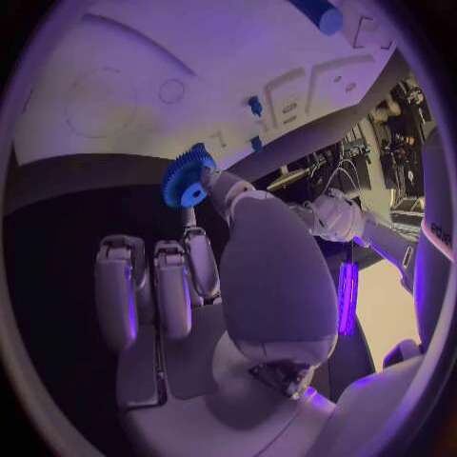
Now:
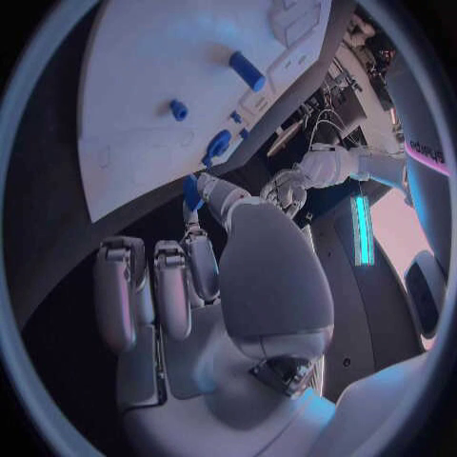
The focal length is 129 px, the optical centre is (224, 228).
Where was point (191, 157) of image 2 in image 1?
[180, 132]
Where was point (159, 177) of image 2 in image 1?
[123, 136]
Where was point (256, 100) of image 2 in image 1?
[287, 102]
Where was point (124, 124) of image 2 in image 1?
out of view
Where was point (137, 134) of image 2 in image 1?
out of view
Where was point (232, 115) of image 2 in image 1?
[251, 102]
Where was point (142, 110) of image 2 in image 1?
out of view
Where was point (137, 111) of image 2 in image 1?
out of view
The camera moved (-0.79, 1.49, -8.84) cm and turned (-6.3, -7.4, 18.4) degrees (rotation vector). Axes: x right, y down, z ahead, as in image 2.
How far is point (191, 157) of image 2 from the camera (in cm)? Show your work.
In image 1: (180, 132)
Lens distortion: too large to triangulate
Depth ≈ 23.3 cm
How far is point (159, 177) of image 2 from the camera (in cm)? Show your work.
In image 1: (123, 136)
Lens distortion: too large to triangulate
Depth ≈ 19.7 cm
